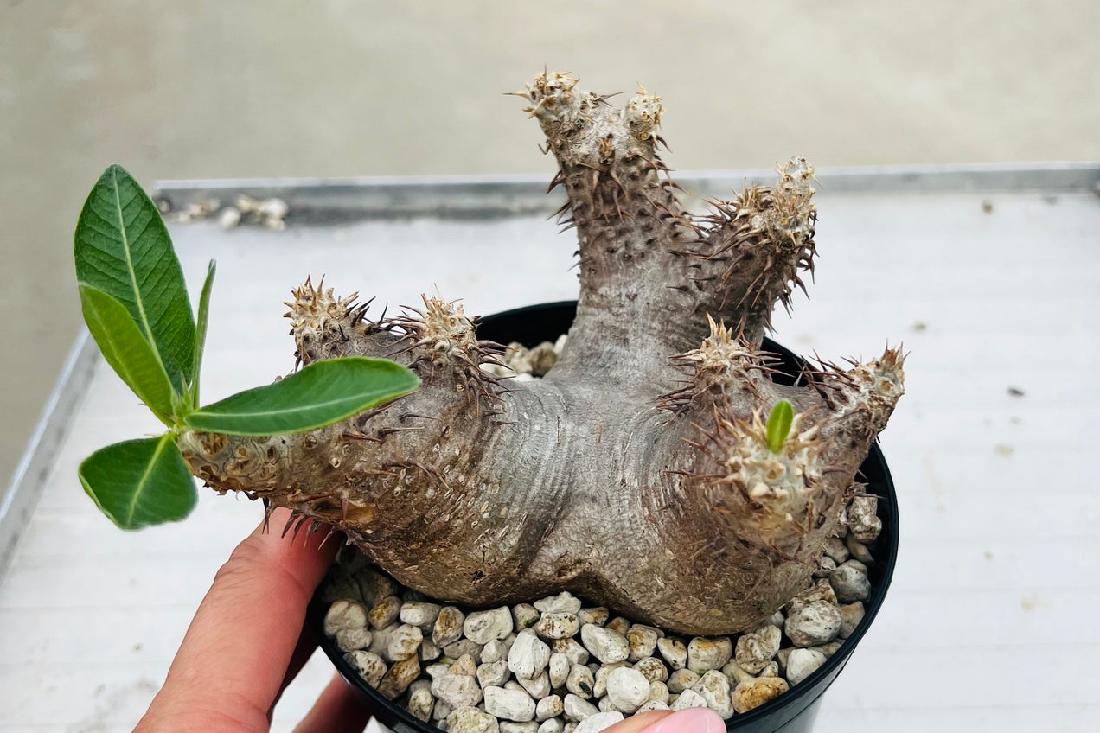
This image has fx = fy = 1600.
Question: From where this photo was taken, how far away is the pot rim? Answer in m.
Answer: 0.306m

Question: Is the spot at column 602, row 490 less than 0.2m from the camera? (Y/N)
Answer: N

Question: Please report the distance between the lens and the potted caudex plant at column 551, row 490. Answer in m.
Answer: 0.324m

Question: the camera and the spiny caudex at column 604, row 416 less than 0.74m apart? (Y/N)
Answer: Y

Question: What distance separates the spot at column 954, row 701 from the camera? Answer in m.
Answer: 0.421m

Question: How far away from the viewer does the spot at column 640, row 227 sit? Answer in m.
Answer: 0.344m

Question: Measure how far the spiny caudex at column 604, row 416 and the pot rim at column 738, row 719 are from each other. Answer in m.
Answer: 0.069m

